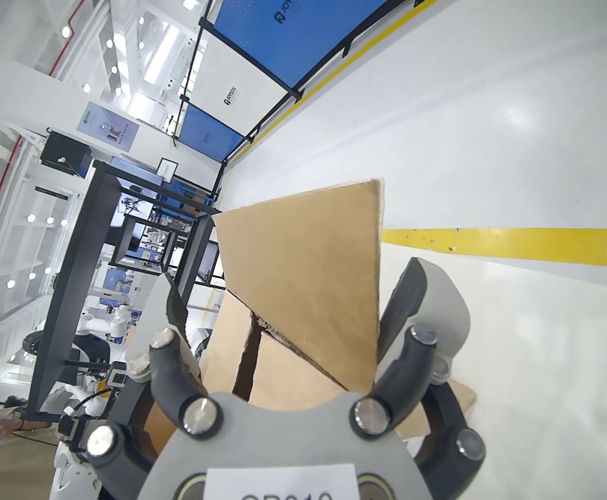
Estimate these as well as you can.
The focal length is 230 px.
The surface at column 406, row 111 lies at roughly 1.21 metres from the camera.
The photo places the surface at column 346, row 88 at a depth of 1.78 metres.
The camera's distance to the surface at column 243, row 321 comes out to 0.29 metres.
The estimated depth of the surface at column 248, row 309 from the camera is 0.29 metres.
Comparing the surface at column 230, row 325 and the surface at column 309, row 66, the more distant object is the surface at column 309, row 66.
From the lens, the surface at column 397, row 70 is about 1.37 metres away.
